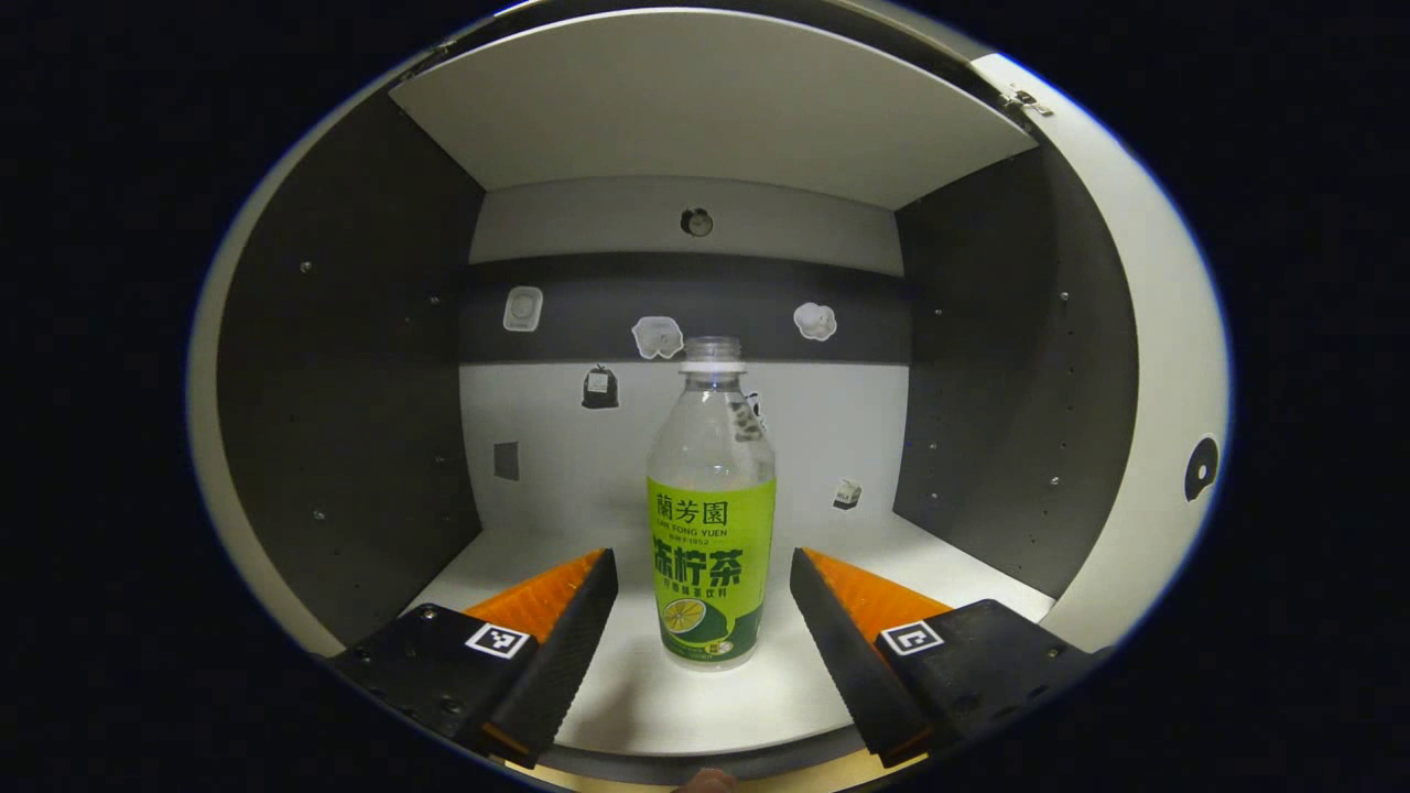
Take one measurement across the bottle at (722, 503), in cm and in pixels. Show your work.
Real size ≈ 5.3 cm
Endpoints: (648, 503), (773, 503)
Size in pixels = 773 - 648 = 125 px
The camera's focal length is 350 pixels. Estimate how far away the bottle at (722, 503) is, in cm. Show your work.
Distance = focal length · real size / size in pixels = 350 · 5.3 / 125 = 14.8 cm
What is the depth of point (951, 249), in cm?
26.2
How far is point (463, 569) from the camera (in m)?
0.229
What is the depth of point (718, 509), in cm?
13.2
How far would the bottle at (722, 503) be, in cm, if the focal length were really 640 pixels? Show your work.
Distance = focal length · real size / size in pixels = 640 · 5.3 / 125 = 27.1 cm
